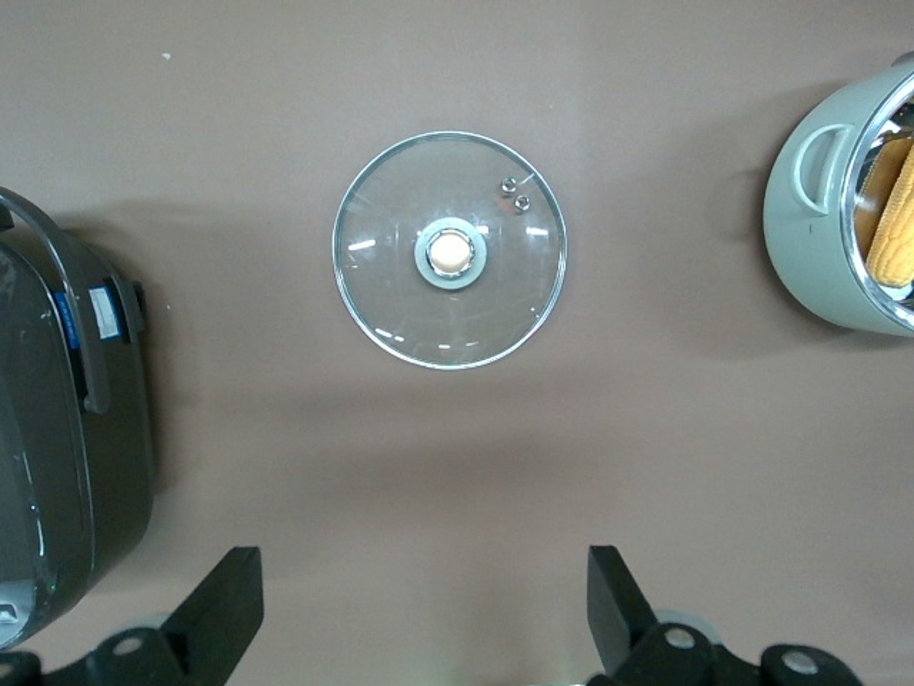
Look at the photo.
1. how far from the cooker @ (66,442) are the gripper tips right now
approximately 40.1cm
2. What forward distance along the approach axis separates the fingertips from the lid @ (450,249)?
approximately 37.4cm
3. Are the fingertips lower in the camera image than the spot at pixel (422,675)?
no
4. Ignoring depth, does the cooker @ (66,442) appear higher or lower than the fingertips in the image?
higher
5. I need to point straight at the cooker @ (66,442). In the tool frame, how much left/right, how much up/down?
30.0cm to the left / 3.4cm down
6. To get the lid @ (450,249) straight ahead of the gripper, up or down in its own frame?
up
